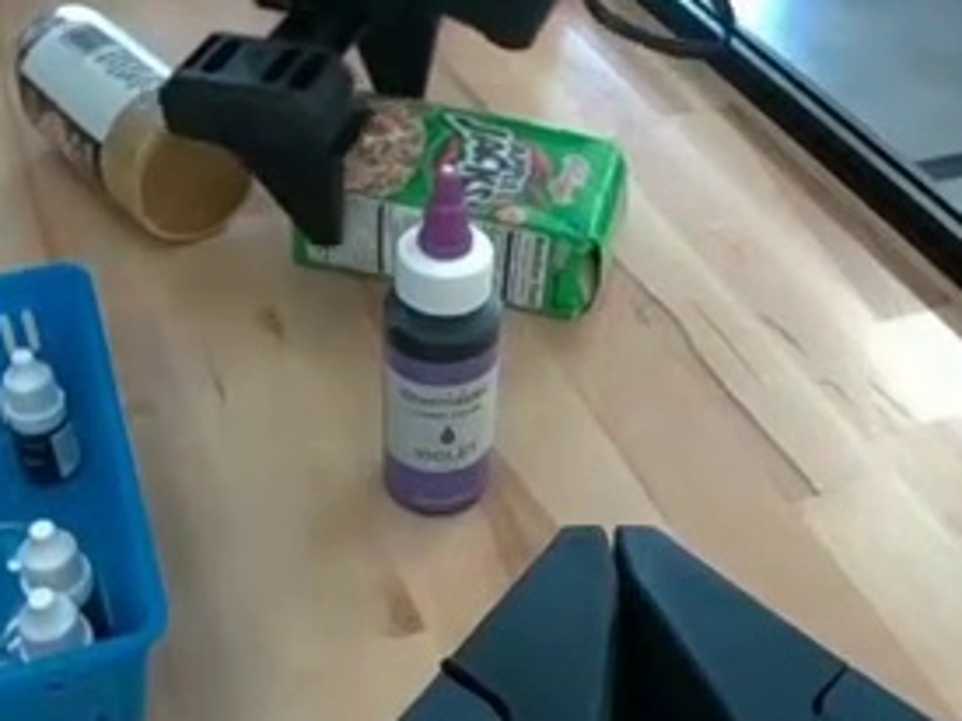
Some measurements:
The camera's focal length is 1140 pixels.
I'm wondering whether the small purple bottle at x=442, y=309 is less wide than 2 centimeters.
No

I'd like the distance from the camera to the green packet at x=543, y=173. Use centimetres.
Its depth is about 45.3 centimeters.

